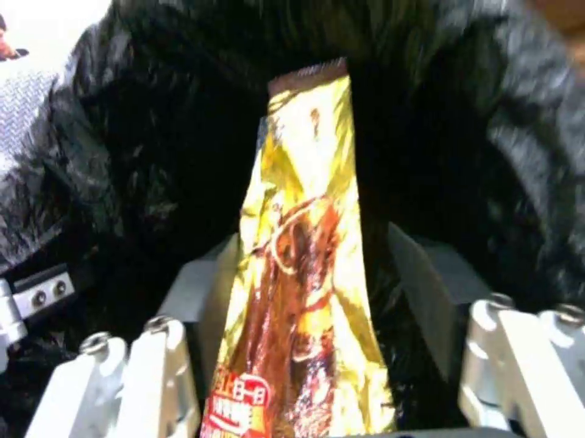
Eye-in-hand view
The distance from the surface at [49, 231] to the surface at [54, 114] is 54mm.
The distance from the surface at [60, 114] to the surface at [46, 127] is 9mm.
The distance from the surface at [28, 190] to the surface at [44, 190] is 7mm.
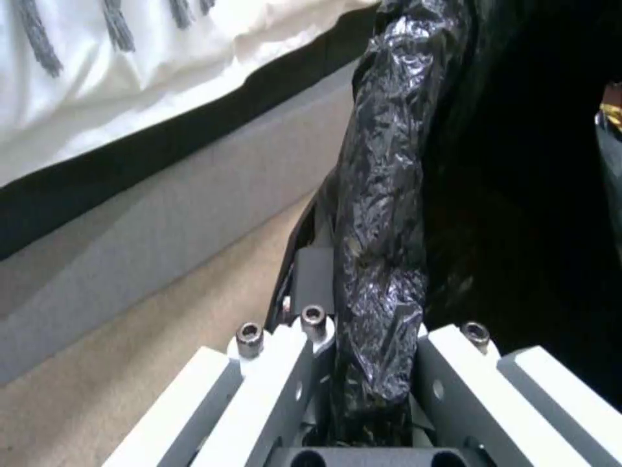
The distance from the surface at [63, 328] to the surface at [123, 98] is 296mm.
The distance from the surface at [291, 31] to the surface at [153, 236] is 317mm.
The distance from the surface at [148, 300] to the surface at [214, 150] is 223mm.
